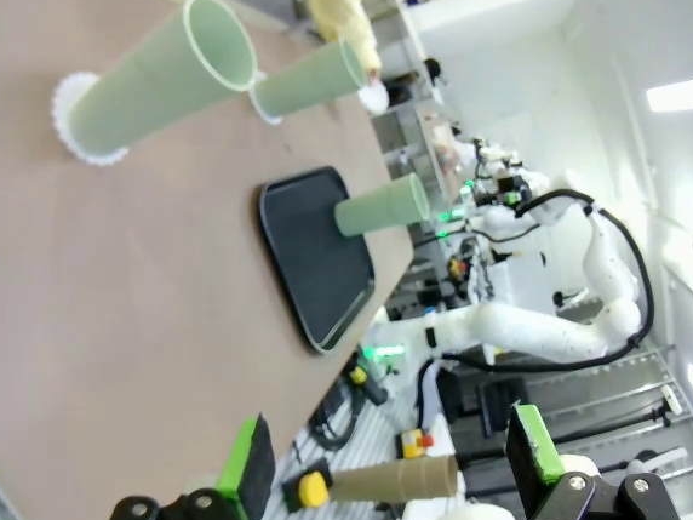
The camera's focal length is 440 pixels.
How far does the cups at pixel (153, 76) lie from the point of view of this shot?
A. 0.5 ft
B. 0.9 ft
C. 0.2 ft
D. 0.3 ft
B. 0.9 ft
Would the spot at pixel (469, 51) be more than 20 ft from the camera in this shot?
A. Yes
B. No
B. No
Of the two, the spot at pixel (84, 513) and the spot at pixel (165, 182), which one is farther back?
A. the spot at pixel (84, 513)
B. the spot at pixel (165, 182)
B. the spot at pixel (165, 182)
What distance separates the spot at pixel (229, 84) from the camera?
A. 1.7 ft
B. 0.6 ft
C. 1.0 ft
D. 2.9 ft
C. 1.0 ft
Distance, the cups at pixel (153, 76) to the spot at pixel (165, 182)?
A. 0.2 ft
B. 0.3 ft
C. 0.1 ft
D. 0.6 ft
D. 0.6 ft
